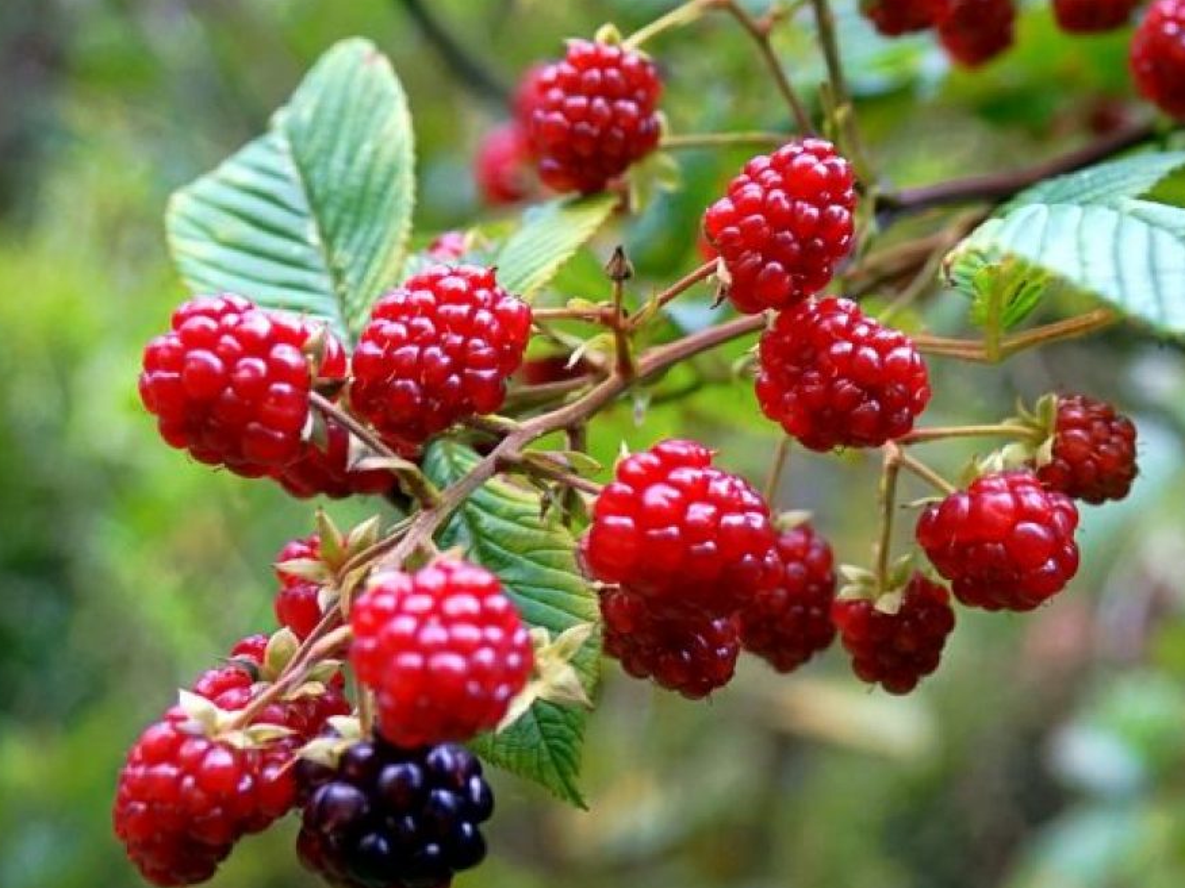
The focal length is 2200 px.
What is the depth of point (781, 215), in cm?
17.5
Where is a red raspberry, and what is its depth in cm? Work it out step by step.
Pixel: (681, 533)
Endpoints: (594, 498), (774, 569)
Apparent size = sqrt((774 - 594)^2 + (569 - 498)^2) = 193 px
Actual size ≈ 1.5 cm
Distance = focal length * actual size / apparent size = 2200 * 1.5 / 193 = 17.1 cm
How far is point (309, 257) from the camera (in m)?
0.221
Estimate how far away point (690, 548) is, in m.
0.170
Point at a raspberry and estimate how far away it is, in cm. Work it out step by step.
Pixel: (392, 822)
Endpoints: (300, 842), (495, 800)
Apparent size = sqrt((495 - 300)^2 + (842 - 800)^2) = 199 px
Actual size ≈ 1.5 cm
Distance = focal length * actual size / apparent size = 2200 * 1.5 / 199 = 16.6 cm
